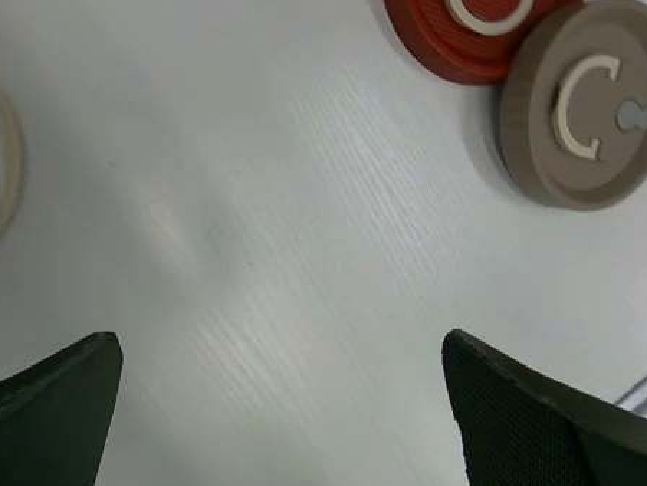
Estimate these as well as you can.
> Taking x to grow rightward, would the offset dx = x_object - x_centre for the beige lid be negative or positive?
positive
> To move the beige lid closer to the middle of the picture, which way would it have to go, right or left?
left
